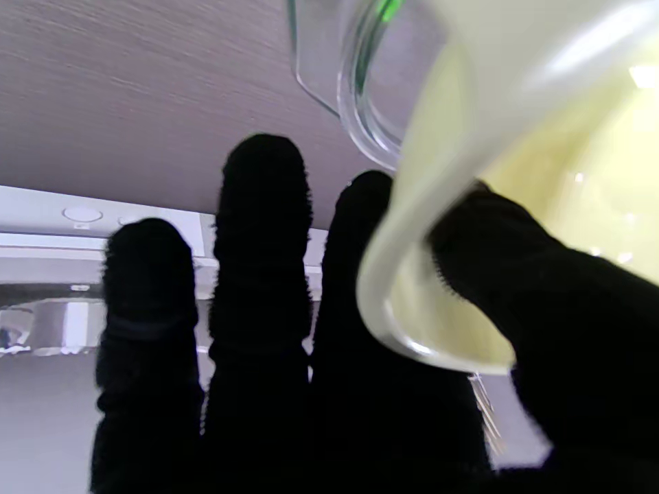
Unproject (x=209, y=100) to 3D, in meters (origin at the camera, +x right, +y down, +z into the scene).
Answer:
(-0.084, -0.103, 0.257)

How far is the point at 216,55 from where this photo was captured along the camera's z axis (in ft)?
0.739

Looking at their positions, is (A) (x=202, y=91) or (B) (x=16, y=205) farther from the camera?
(B) (x=16, y=205)

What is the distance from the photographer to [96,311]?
0.987ft

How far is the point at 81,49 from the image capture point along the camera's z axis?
0.206 metres

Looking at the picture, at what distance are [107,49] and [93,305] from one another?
0.199 metres

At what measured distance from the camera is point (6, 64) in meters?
0.205

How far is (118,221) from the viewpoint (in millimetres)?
345

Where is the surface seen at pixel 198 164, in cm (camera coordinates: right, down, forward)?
(-11.4, -7.2, 31.8)

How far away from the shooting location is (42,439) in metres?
0.248

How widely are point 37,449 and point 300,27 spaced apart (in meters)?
0.322

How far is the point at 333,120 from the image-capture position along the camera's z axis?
295 millimetres

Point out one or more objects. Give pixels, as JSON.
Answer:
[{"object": "funnel", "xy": [557, 164]}, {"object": "jar", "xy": [344, 82]}]

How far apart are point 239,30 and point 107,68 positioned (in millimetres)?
85

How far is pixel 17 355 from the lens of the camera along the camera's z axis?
0.262 meters

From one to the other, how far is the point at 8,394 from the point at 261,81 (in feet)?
0.915

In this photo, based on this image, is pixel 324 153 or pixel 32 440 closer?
pixel 32 440

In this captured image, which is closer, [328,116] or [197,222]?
[328,116]
